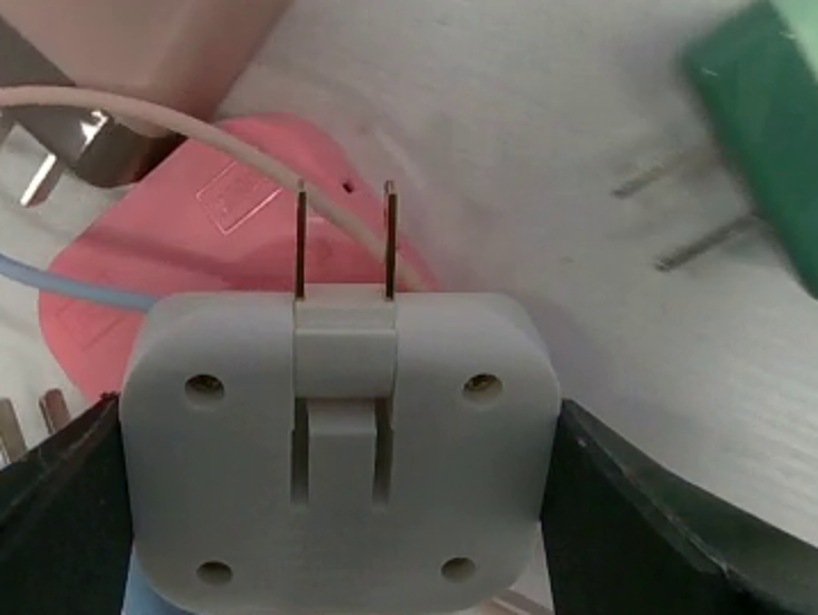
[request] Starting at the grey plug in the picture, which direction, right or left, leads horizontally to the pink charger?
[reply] left
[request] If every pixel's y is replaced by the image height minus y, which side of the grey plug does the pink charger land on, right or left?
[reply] left
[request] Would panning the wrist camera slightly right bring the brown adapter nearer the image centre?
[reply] no
